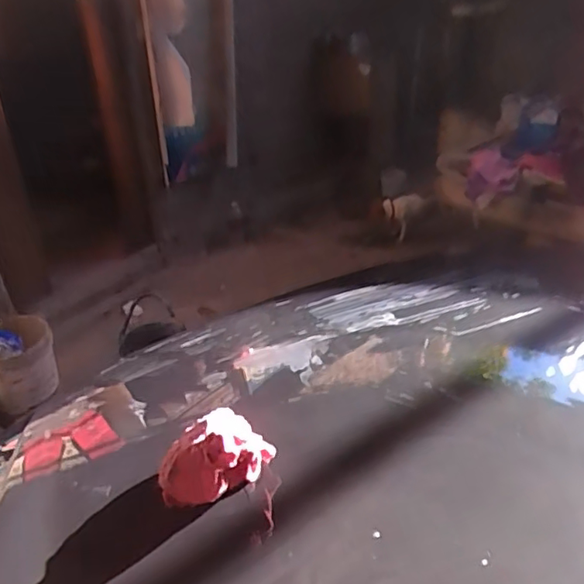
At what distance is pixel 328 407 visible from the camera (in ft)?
4.395

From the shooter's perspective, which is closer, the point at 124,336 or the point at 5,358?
the point at 5,358

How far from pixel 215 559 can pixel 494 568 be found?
0.816 ft

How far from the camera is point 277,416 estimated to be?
1343mm

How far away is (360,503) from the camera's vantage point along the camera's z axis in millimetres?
538

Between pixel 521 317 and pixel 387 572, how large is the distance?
50.7 cm

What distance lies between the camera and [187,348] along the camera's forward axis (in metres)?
0.901

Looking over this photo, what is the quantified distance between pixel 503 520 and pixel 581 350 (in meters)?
0.338

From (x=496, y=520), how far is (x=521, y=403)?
0.174 metres

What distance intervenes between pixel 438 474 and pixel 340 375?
789 millimetres

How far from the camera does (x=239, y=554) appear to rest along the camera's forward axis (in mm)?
524

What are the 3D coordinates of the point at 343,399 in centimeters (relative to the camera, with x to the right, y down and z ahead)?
(12.4, 25.7, 133.3)

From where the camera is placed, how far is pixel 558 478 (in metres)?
0.548

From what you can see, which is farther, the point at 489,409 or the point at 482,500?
the point at 489,409

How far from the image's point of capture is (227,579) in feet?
1.623

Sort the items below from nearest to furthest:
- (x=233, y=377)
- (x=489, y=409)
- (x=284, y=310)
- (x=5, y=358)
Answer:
(x=489, y=409)
(x=284, y=310)
(x=233, y=377)
(x=5, y=358)

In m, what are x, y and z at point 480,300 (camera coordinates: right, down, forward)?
(0.310, 0.013, 0.912)

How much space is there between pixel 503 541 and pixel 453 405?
0.614 ft

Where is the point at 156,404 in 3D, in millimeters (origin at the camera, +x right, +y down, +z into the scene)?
(-308, 257, 1266)

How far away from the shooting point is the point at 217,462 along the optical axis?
1.772ft

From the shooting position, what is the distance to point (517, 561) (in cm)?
47.3

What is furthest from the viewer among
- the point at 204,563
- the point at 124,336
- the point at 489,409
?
the point at 124,336
